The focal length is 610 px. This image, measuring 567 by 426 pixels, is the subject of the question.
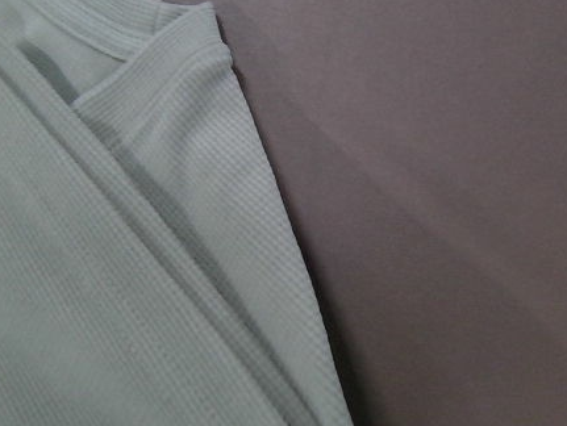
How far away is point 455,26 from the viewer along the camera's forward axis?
0.649 ft

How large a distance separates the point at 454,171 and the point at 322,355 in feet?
0.238

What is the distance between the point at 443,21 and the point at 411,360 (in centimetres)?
11.1

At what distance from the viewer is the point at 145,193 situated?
212 millimetres

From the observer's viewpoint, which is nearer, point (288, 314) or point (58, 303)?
point (288, 314)

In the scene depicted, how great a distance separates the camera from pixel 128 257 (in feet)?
0.659

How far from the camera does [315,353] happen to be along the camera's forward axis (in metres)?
0.173

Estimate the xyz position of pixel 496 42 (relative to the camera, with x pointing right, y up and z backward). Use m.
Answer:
(0.069, 0.055, -0.195)

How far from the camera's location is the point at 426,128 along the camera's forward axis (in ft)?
0.646

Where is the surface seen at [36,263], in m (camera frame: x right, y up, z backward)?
(-0.086, -0.018, -0.213)

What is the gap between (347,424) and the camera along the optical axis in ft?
0.535

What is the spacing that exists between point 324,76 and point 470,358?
4.06 inches

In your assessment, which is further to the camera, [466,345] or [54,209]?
[54,209]

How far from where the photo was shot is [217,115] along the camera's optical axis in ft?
0.690

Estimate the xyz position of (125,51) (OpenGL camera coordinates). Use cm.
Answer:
(-5.6, 5.7, -21.8)

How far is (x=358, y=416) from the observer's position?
0.630ft

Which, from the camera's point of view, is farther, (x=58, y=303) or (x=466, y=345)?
(x=58, y=303)

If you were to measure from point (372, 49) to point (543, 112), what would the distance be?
0.059 metres

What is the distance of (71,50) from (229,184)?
7.8cm

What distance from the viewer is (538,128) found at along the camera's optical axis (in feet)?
0.621

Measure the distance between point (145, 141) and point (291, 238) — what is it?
2.56 inches
